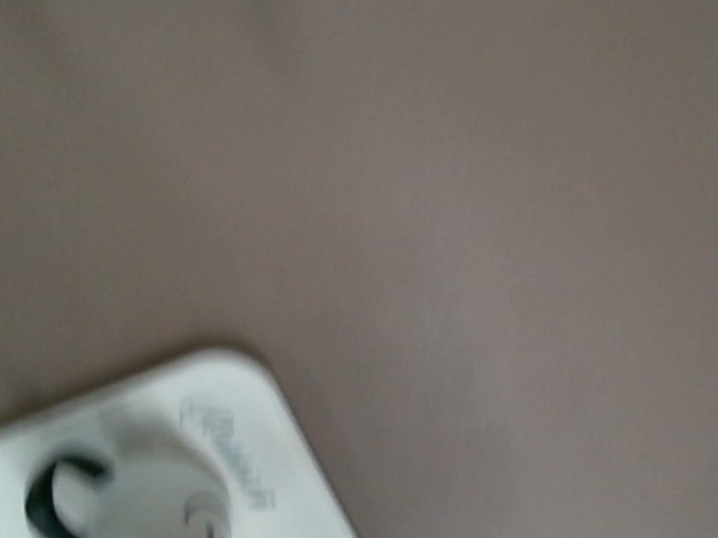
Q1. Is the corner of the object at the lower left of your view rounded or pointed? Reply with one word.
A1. Rounded

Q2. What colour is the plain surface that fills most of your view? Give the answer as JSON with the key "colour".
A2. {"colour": "greyish brown"}

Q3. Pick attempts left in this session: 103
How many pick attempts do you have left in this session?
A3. I have 103 pick attempts left.

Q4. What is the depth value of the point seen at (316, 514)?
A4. 43.0 centimetres

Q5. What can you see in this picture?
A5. A blurry view of a plain greyish-brown surface, with part of a white object bearing faint lettering and a dark curved shape at the lower left.

